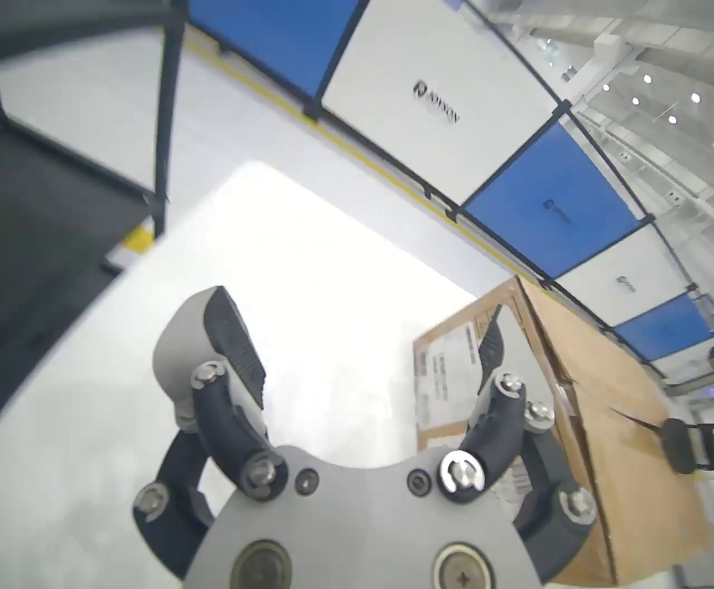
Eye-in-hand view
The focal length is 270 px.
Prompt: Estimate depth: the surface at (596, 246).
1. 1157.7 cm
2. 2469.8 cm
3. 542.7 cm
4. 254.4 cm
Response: 4

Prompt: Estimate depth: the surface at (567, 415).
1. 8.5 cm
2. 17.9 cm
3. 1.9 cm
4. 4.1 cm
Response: 2

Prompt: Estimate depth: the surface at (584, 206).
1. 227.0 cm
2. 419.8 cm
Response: 1

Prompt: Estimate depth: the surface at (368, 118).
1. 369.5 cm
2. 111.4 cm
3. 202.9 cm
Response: 3

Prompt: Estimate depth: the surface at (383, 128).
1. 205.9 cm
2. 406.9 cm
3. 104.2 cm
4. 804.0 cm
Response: 1

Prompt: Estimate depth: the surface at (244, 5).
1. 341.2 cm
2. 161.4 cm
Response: 2

